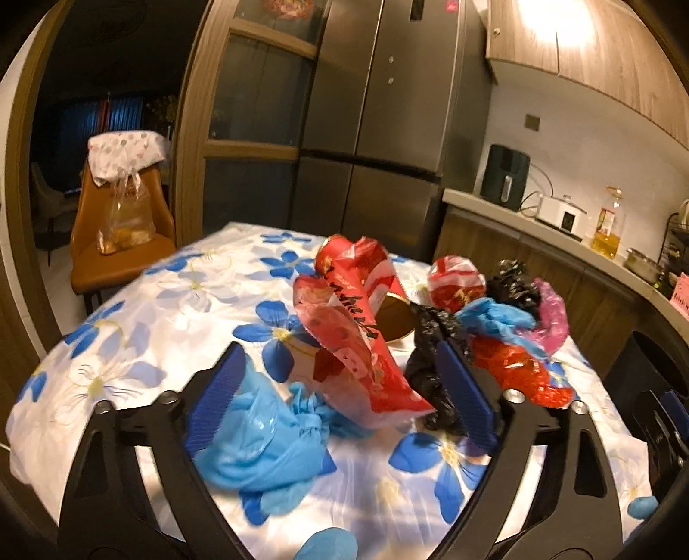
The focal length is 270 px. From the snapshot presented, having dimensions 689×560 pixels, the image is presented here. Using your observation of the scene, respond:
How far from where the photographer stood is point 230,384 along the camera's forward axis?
0.289ft

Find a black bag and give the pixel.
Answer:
(430, 366)

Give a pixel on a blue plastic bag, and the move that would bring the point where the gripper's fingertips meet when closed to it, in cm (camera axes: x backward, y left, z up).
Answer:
[262,435], offset (1.6, 4.1, -5.0)

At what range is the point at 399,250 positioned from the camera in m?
1.005

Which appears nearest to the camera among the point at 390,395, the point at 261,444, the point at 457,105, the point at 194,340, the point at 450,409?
the point at 261,444

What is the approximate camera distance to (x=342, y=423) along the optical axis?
0.158 metres

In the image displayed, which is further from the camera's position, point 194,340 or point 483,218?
point 483,218

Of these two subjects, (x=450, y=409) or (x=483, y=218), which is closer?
(x=450, y=409)

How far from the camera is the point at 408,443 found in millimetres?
165

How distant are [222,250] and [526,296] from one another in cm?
45.2

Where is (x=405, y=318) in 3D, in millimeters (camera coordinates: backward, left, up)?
(-267, -66, -46)

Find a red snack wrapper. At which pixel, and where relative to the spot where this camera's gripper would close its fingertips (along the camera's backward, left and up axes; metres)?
(357,327), offset (-0.009, -0.009, 0.006)

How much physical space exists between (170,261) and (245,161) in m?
0.891

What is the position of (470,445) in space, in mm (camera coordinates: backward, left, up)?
(-166, -108, -143)

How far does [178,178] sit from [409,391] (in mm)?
1094

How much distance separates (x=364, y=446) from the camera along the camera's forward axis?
0.157 meters

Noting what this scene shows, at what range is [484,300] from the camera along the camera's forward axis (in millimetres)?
247

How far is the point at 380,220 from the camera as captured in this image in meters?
1.022

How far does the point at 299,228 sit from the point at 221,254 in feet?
3.172

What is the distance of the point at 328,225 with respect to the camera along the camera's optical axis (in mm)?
1196
